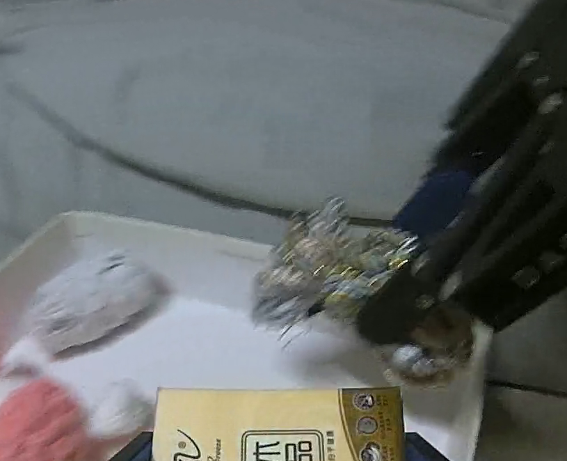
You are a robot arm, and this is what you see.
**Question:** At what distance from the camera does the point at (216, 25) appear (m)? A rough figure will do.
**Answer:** 0.35 m.

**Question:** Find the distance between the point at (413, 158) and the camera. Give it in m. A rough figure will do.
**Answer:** 0.26 m.

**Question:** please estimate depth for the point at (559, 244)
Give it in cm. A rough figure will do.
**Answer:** 10 cm.

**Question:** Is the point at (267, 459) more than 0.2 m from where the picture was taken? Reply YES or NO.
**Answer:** NO.

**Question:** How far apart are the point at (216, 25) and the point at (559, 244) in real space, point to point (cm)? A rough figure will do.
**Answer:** 32 cm.

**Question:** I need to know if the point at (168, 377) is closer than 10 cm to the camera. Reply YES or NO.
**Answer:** NO.

